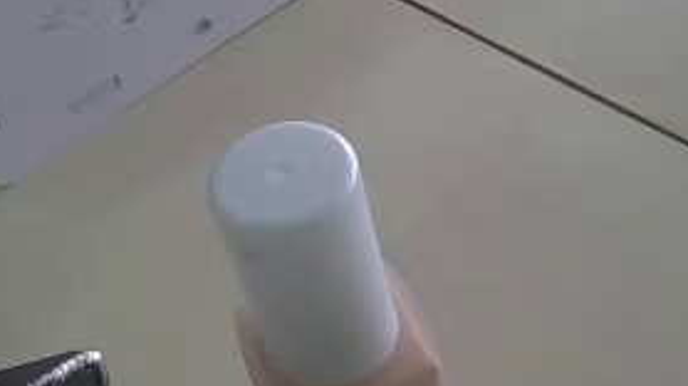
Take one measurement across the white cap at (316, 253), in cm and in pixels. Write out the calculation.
Actual size ≈ 2.3 cm
Edges: (238, 274), (375, 239)
Apparent size = √((375 - 238)² + (274 - 239)²) = 141 px
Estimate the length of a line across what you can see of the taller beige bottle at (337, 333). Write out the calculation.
Actual size ≈ 3.3 cm
Edges: (250, 370), (412, 302)
Apparent size = √((412 - 250)² + (370 - 302)²) = 176 px
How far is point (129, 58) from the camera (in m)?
0.318
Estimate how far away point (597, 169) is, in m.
0.283
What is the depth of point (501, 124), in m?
0.301
